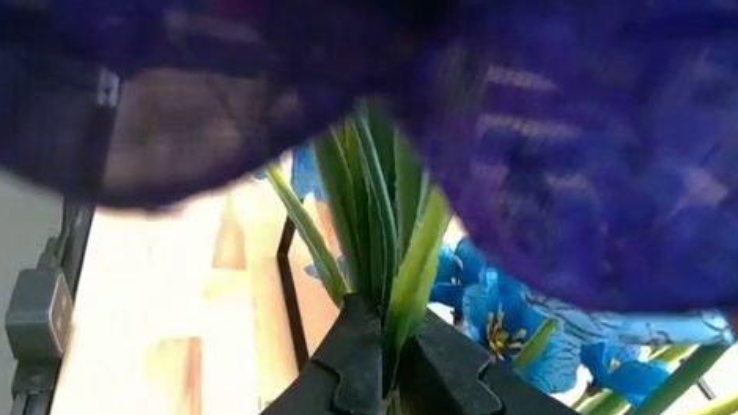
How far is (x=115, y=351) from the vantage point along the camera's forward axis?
35.7cm

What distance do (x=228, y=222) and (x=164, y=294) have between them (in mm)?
109

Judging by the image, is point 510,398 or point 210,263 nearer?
point 510,398

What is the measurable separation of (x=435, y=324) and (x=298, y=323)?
353 mm

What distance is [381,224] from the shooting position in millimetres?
102

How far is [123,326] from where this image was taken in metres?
0.374

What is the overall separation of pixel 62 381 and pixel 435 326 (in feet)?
1.118

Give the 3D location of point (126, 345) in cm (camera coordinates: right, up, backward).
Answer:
(-17.9, -10.2, -36.4)

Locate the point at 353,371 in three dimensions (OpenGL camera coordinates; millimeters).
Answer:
(-2, -23, -70)

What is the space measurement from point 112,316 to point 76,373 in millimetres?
51

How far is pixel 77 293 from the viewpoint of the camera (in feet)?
1.254

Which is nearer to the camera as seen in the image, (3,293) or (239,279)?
(239,279)

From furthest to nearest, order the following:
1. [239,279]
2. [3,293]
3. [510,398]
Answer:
[3,293], [239,279], [510,398]

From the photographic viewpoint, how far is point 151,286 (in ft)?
1.339

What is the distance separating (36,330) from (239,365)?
140 mm

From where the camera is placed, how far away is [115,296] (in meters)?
0.390

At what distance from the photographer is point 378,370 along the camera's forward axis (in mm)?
71

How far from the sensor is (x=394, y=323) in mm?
90

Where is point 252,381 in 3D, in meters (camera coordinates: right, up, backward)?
(-0.088, -0.131, -0.374)

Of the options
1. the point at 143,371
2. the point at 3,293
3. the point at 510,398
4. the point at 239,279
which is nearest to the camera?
the point at 510,398

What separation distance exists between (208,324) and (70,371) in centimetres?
10.2

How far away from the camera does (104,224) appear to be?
441 mm
